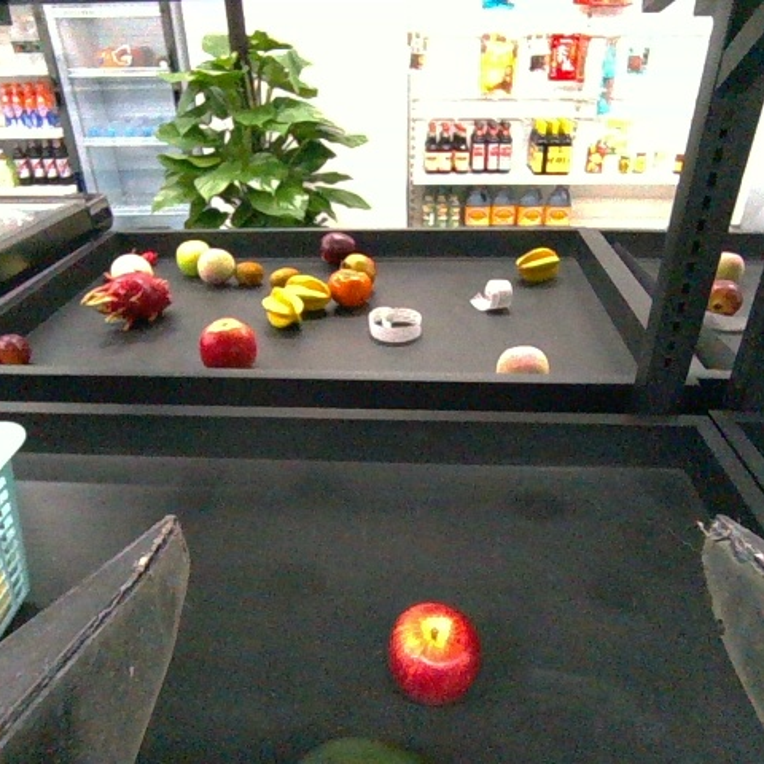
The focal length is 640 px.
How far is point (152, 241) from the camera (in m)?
1.59
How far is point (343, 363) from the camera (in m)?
1.09
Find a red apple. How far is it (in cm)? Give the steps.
Position in the image: (433, 653)
Edge pixels: (390, 653), (479, 653)
Apparent size = 479 − 390 = 89 px
True size ≈ 7.6 cm
Depth = focal length × true size ÷ apparent size = 640 × 7.6 ÷ 89 = 54.7 cm
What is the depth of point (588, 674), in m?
0.57
